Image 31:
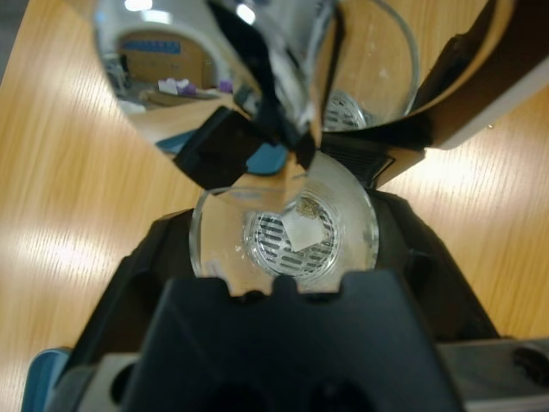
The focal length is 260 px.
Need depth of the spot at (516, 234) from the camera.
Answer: Around 17.4 cm.
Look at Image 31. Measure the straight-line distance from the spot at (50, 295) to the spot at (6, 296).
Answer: Around 6.0 cm.
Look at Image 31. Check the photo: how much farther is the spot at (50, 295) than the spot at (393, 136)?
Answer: Around 16.8 cm.
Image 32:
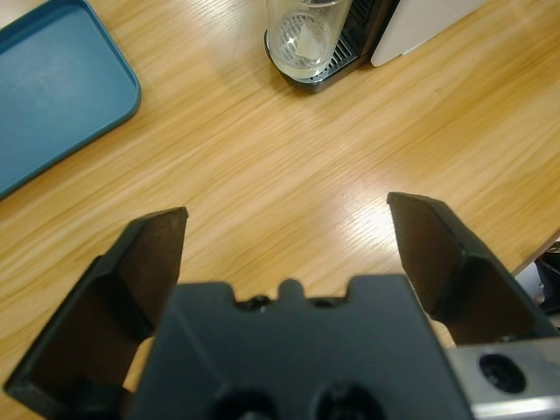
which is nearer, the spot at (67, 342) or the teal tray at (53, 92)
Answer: The spot at (67, 342).
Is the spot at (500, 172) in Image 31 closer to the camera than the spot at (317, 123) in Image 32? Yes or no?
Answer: Yes.
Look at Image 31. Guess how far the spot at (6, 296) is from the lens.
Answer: Around 25.5 cm.
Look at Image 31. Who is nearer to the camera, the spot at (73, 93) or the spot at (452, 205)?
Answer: The spot at (452, 205).
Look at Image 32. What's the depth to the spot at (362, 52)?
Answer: Around 26.3 cm.
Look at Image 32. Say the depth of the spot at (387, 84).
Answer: Around 29.5 cm.
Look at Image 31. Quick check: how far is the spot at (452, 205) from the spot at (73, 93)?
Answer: Around 35.4 cm.
